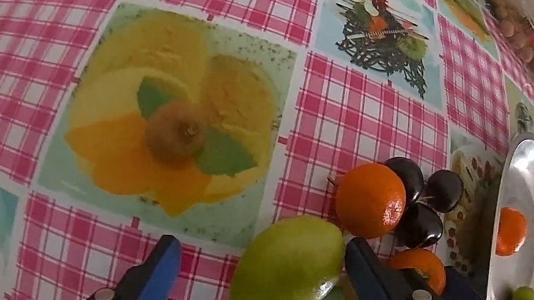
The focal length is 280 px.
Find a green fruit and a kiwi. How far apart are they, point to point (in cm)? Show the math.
Green fruit: pixel (290, 266), depth: about 9.8 cm
Kiwi: pixel (176, 130), depth: about 10.8 cm
Offset across the image: about 6.8 cm
Depth offset = 10.8 - 9.8 = 1.0 cm
Total distance = sqrt(offset across the image^2 + depth offset^2) = sqrt(6.8^2 + 1.0^2) = 6.9 cm
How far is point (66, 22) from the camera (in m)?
0.123
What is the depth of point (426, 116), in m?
0.172
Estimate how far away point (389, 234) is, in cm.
14.9
